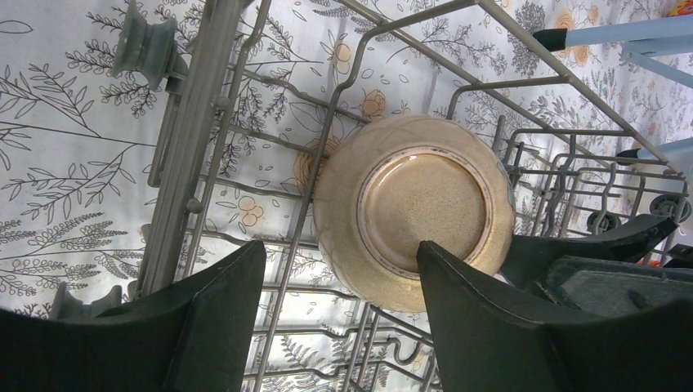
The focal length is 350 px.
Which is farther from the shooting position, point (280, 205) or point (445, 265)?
point (280, 205)

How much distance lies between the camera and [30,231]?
14.9 cm

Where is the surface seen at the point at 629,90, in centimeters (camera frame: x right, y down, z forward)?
(35.4, -13.8, 43.7)

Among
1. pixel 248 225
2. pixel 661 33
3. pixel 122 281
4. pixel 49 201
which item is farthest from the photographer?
pixel 661 33

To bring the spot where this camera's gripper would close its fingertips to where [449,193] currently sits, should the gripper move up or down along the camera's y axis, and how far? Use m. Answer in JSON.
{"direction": "up", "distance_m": 0.022}

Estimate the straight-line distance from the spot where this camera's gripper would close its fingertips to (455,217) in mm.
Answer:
51

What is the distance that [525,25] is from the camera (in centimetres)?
30.1

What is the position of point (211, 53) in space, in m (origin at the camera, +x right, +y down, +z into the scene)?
(-0.037, -0.040, 0.094)

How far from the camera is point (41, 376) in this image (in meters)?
0.044

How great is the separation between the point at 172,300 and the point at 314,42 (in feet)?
0.547

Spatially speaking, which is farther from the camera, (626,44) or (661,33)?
(626,44)

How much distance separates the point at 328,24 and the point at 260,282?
15.1 cm

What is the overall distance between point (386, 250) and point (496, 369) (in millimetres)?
83

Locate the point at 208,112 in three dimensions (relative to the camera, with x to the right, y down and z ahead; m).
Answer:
(-0.037, -0.023, 0.093)

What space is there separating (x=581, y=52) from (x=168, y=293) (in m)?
0.433

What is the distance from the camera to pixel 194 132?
91 mm

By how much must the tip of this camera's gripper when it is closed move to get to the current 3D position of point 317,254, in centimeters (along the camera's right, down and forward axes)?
(-1.8, 1.7, 8.2)

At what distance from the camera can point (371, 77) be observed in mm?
227

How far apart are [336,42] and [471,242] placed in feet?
0.459

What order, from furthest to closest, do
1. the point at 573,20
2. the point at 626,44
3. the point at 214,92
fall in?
the point at 626,44 → the point at 573,20 → the point at 214,92

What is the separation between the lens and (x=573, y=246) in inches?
8.22

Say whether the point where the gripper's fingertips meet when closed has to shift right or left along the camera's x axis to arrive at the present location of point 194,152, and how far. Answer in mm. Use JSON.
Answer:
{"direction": "left", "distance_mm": 38}

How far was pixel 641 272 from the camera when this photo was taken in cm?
14.6

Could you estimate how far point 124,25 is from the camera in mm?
149

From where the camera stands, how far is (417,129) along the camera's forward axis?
164 millimetres

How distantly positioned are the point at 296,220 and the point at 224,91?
0.085 m

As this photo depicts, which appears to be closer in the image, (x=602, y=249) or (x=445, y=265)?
(x=445, y=265)
